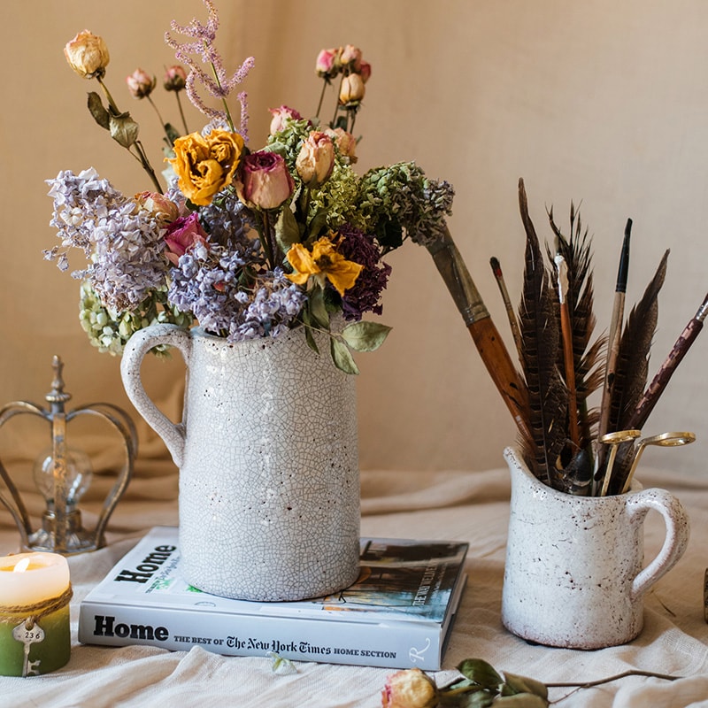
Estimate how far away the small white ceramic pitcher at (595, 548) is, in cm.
87.0
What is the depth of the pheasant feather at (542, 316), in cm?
87.3
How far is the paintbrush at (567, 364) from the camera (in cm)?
87.3
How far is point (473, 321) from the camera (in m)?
0.918
